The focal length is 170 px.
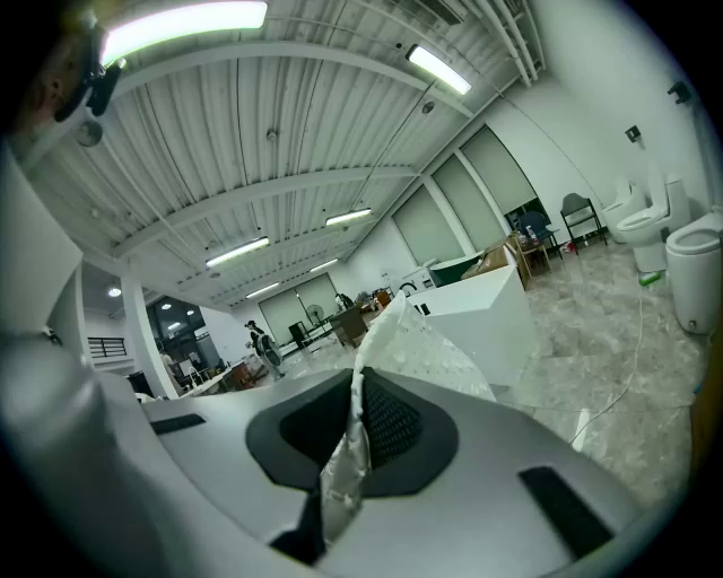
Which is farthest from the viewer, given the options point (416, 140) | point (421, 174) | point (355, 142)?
point (421, 174)

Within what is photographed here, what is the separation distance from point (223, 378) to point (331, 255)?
4.791 m

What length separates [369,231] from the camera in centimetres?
580.6

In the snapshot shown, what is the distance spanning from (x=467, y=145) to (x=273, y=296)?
7457mm

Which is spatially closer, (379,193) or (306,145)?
(306,145)

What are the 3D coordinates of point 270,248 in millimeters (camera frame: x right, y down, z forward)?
(-2146, -896, 3738)

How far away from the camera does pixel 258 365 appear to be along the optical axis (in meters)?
5.160

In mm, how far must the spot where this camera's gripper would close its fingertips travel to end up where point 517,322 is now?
1362

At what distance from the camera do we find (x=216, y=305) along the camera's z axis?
15.165 feet

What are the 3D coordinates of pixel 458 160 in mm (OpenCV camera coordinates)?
(2012, -2603, 2771)

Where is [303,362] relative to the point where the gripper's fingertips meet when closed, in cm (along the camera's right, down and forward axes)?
(-149.3, 194.8, 400.8)

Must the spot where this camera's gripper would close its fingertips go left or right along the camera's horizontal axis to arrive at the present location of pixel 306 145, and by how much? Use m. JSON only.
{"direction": "left", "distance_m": 0.695}

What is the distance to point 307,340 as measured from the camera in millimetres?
6379

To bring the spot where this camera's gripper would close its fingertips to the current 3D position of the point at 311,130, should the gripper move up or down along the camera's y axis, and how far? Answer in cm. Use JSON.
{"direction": "up", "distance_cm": 195.5}

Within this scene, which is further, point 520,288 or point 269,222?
point 269,222

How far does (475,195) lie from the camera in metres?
2.864

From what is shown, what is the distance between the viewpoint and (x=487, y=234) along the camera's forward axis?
300.1 centimetres

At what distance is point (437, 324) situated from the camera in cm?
115.3

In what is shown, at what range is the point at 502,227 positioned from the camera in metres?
2.635

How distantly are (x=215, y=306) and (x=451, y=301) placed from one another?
653.5 centimetres

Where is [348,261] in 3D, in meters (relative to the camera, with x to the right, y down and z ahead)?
(-0.516, -1.060, 7.099)

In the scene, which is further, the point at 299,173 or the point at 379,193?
the point at 379,193

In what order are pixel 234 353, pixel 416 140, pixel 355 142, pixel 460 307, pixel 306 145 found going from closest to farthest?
pixel 460 307, pixel 306 145, pixel 355 142, pixel 416 140, pixel 234 353

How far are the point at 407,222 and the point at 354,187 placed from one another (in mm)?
1983

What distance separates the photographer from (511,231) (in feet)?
8.351

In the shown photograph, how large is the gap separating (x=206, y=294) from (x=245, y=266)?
1611 millimetres

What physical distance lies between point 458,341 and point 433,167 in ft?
12.649
